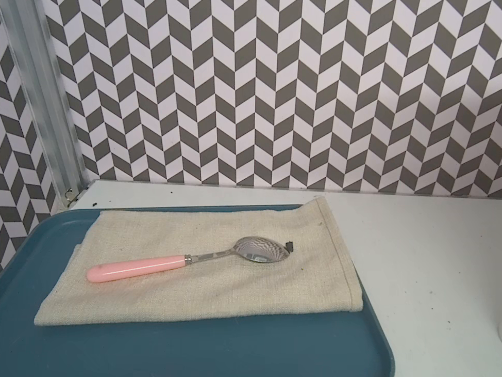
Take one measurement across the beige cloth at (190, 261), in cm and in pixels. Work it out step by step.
Actual span ≈ 26.4 cm
Opposite edges: (66, 269), (348, 253)
Apparent span = √((348 − 66)² + (269 − 253)²) = 282 px
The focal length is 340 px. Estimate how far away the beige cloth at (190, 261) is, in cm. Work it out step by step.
Distance = focal length × actual span ÷ apparent span = 340 × 26.4 ÷ 282 = 31.8 cm
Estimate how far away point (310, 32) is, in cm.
41.7
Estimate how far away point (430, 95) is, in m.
0.444
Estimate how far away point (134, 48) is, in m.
0.432
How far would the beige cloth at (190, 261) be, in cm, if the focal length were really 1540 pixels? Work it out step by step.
Distance = focal length × actual span ÷ apparent span = 1540 × 26.4 ÷ 282 = 144.2 cm
